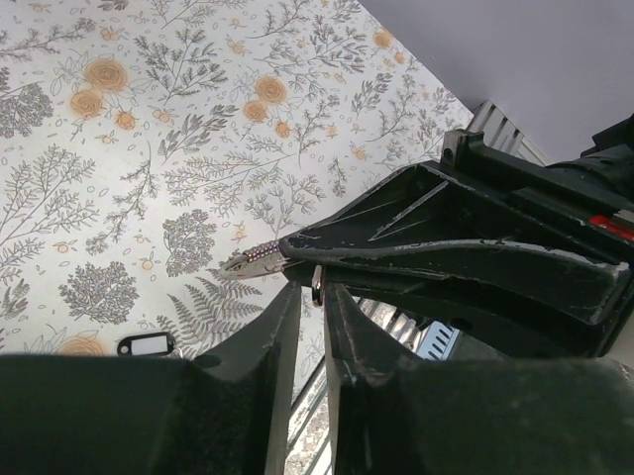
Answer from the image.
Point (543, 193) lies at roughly 14.9 cm from the camera.
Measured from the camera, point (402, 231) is 16.8 cm away.
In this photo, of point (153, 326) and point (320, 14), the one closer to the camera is point (153, 326).
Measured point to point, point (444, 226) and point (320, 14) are 50.0 cm apart.
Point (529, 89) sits 60.4 cm from the camera.
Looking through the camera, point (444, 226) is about 17.1 cm away.
